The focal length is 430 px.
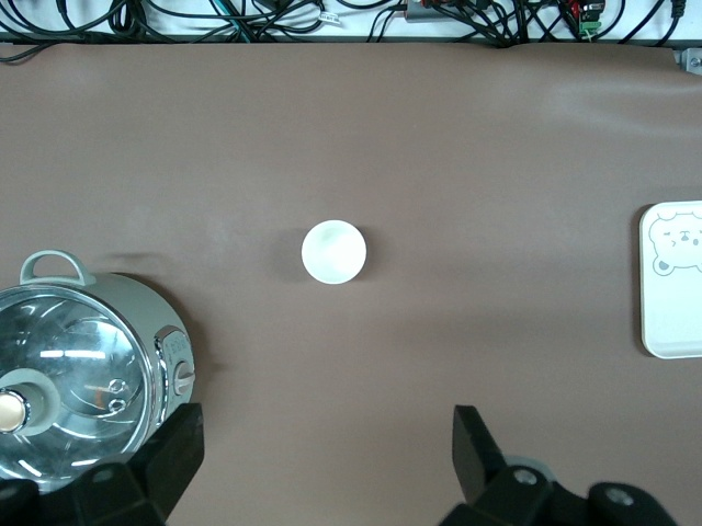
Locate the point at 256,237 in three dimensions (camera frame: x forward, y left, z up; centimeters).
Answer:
(59.3, 13.7, 4.3)

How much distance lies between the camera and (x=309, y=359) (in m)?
0.601

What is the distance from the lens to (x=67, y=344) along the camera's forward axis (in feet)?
1.714

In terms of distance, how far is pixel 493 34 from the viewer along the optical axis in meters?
0.583

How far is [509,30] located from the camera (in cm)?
58.7

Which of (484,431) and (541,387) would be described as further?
(541,387)

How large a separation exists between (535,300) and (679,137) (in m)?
0.307

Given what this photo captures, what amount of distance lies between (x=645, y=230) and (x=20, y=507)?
0.706 metres

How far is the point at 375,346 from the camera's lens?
0.601 metres

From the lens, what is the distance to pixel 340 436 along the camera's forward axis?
605mm

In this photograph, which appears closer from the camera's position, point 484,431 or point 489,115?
point 484,431

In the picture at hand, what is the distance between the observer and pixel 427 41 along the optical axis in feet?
1.946

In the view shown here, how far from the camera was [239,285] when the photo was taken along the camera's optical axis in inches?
23.44

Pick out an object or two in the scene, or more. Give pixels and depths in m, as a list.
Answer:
- shiny lid (82, 378): 0.521 m

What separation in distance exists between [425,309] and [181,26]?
520 millimetres

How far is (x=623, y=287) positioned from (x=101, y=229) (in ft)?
2.437

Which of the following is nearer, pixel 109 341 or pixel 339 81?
pixel 109 341

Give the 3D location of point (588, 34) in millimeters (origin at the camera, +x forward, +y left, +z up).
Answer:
(586, -326, 325)
